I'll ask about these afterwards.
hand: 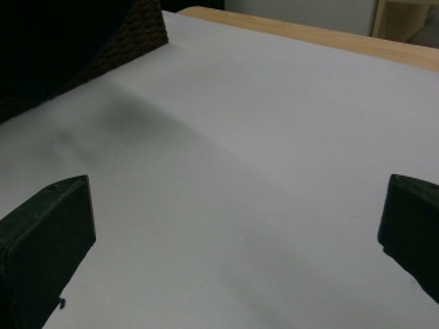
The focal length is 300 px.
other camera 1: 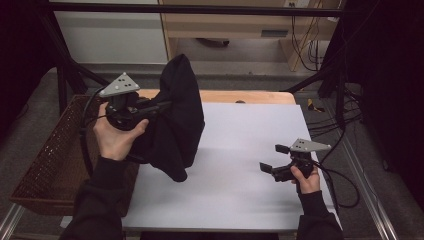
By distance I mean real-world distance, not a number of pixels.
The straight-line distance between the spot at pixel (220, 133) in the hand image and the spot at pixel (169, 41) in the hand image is 11.3 in.
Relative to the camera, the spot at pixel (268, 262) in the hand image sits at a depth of 7.8 in.
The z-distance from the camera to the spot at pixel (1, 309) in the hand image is 2.3 in.
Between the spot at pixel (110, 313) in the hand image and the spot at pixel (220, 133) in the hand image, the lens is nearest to the spot at pixel (110, 313) in the hand image.
